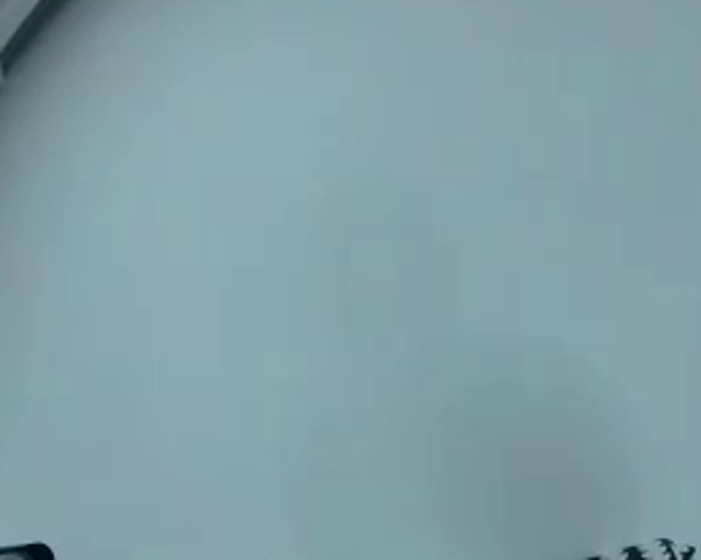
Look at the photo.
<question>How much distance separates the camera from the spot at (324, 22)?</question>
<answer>about 34.3 in</answer>
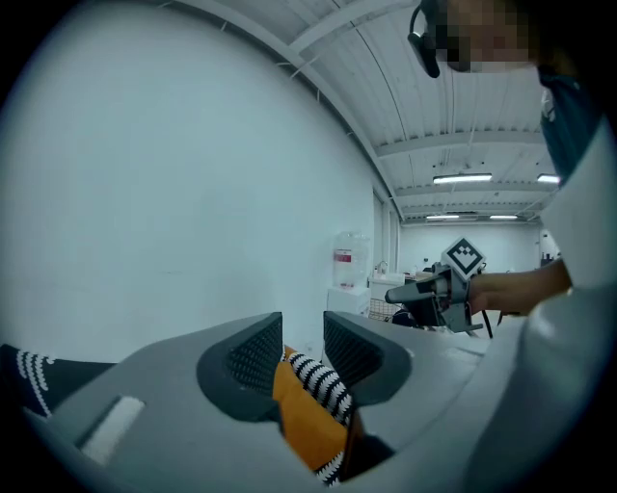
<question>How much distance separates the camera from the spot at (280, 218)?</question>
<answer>about 33.6 in</answer>
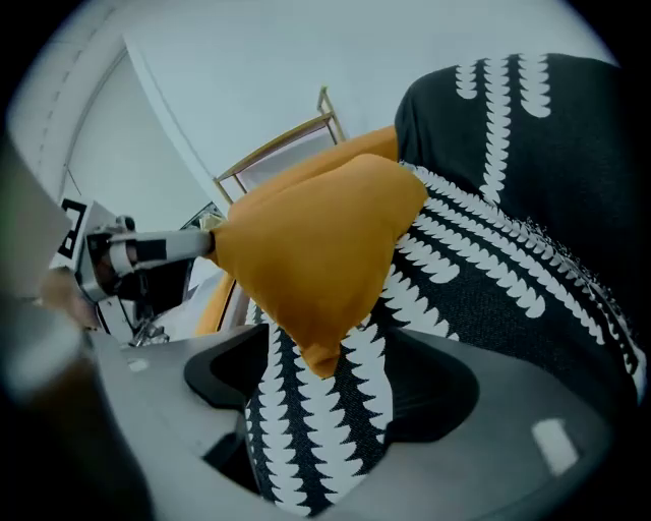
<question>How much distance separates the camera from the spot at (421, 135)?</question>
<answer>about 11.2 in</answer>
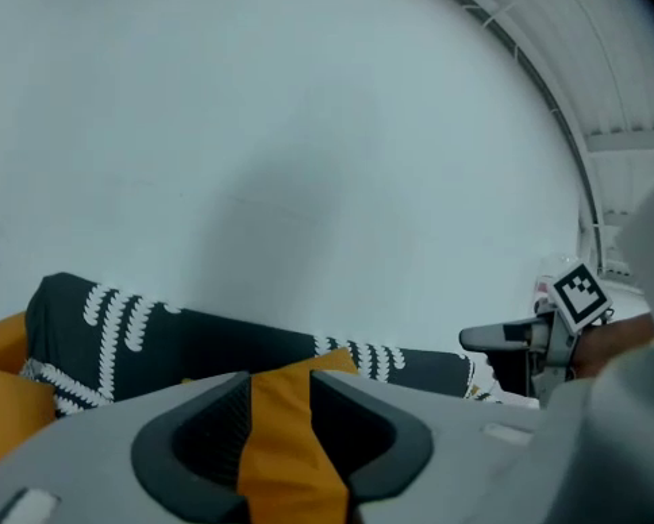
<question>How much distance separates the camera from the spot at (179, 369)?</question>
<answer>about 13.7 in</answer>
